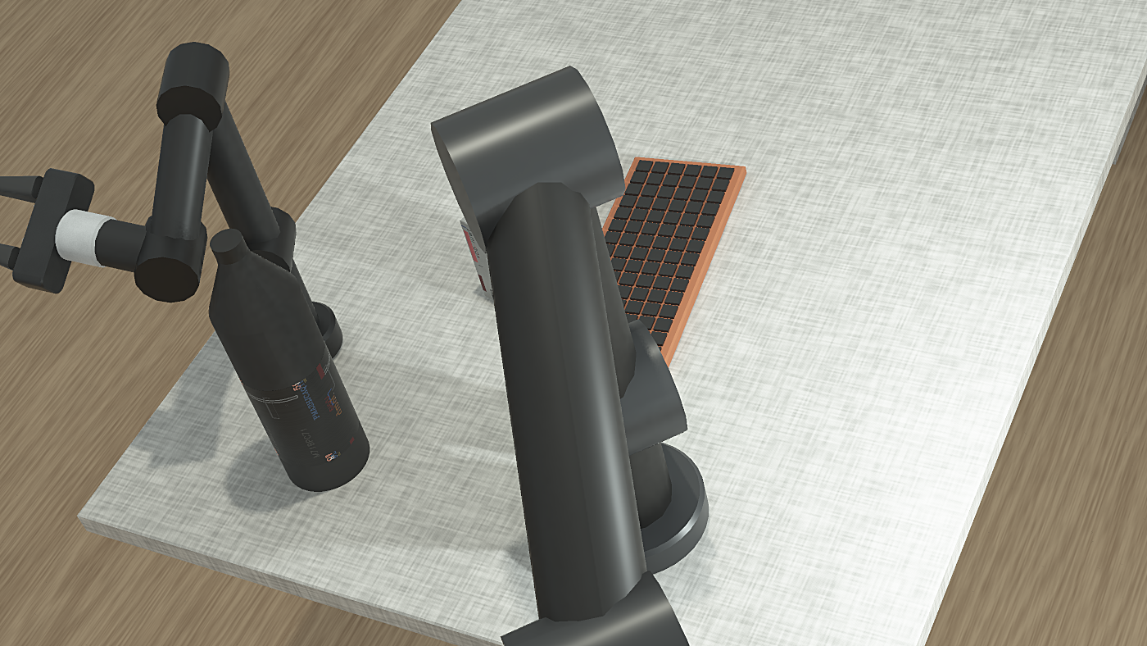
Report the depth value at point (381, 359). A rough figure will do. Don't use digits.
One hundred ninety-four centimetres
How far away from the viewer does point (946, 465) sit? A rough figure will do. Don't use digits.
One hundred sixty-nine centimetres
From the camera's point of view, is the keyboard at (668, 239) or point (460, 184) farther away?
The keyboard at (668, 239)
